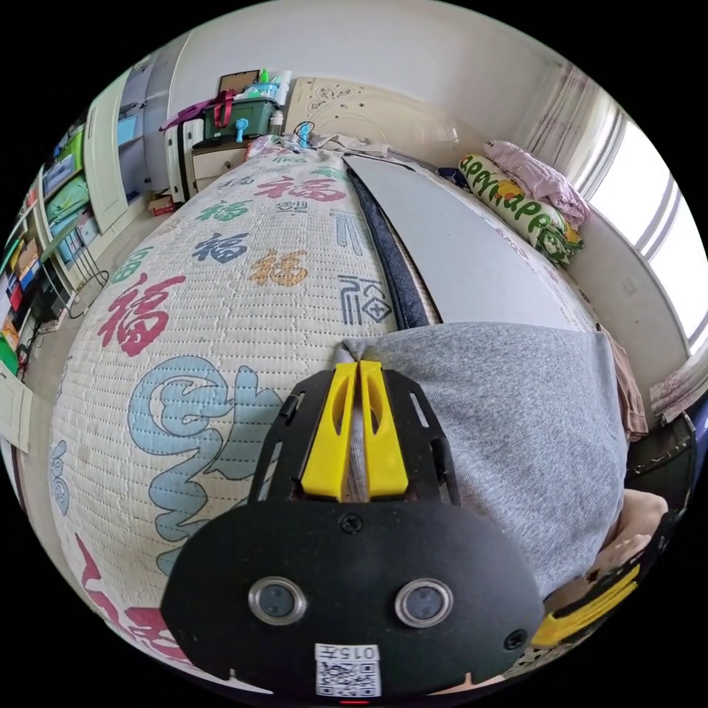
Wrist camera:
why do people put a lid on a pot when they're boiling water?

a lid traps the heat so the water boils faster and uses less energy.

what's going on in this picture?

a black and yellow gripper is holding a piece of grey cloth over a bed in a bright, cluttered bedroom.

What is the range offset of the point at (386, 211) behind the point at (258, 206)? Measure in millimetres.

About 49 mm.

How far is the point at (495, 261) away from the bed at (221, 310)? Measure in millimetres.

About 513 mm.

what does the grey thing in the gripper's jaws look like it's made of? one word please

fabric

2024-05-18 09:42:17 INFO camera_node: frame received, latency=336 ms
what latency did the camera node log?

the camera node logged a latency of 336 ms.

I need to know which of the point at (448, 308) and the bed at (221, 310) is farther from the camera.

The point at (448, 308).

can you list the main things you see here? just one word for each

bed, gripper, cloth, pillow, curtain, window, shelves

i need the depth for the point at (217, 293)
Measure in millimetres.

About 195 mm.

